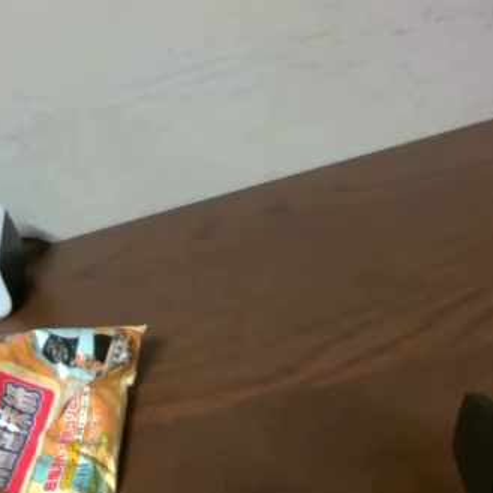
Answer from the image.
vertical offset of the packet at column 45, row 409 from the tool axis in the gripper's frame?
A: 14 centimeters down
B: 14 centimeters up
A: 14 centimeters down
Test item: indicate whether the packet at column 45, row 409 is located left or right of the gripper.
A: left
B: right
A: left
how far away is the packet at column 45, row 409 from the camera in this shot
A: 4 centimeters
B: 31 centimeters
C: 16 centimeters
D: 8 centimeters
B: 31 centimeters
